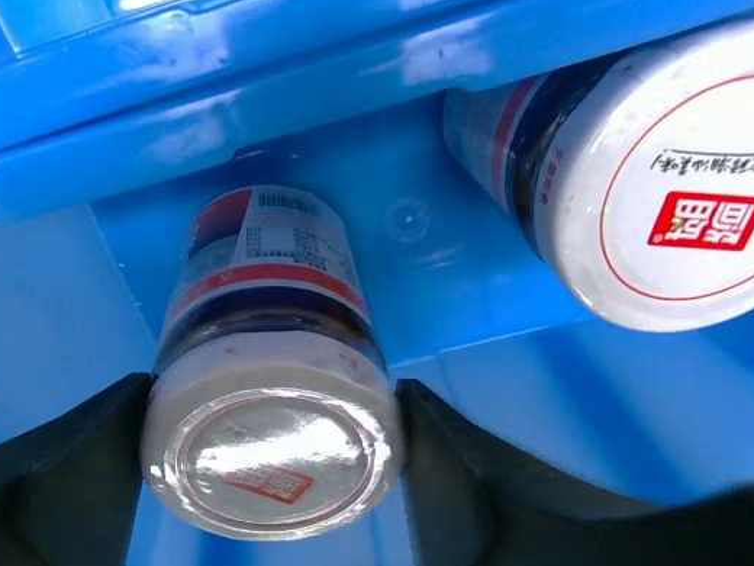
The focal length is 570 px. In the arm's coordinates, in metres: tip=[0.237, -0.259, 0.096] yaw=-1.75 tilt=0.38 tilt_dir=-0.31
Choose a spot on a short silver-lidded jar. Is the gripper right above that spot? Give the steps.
Short silver-lidded jar: at (264, 283)
Where the gripper would land: (273, 390)
Gap right in the image ≈ -0.001 m
Gap up in the image ≈ 0.032 m
Image right, in the arm's axes = (cos(yaw), sin(yaw)) = (cos(-1.75), sin(-1.75)) = (-0.178, -0.984)
Image up, in the arm's axes = (-sin(yaw), cos(yaw)) = (0.984, -0.178)
Move = gap right × image right + gap up × image up = -0.001 × (-0.178, -0.984) + 0.032 × (0.984, -0.178) = (0.032, -0.005) m
Target = tip + move = (0.237, -0.259) + (0.032, -0.005) = (0.269, -0.264) m
Length of the move = √(0.032² + (-0.005)²) = 0.032 m
Lined up (within 0.02 m)? 0.032 ≥ 0.02, so no
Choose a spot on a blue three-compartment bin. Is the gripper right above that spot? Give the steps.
Blue three-compartment bin: at (13, 337)
Where the gripper would land: (273, 390)
Gap right in the image ≈ -0.067 m
Gap up in the image ≈ 0.012 m
Image right, in the arm's axes = (cos(yaw), sin(yaw)) = (cos(-1.75), sin(-1.75)) = (-0.178, -0.984)
Image up, in the arm's axes = (-sin(yaw), cos(yaw)) = (0.984, -0.178)
Move = gap right × image right + gap up × image up = -0.067 × (-0.178, -0.984) + 0.012 × (0.984, -0.178) = (0.024, 0.064) m
Target = tip + move = (0.237, -0.259) + (0.024, 0.064) = (0.261, -0.195) m
Length of the move = √(0.024² + 0.064²) = 0.068 m
Lined up (within 0.02 m)? 0.068 ≥ 0.02, so no
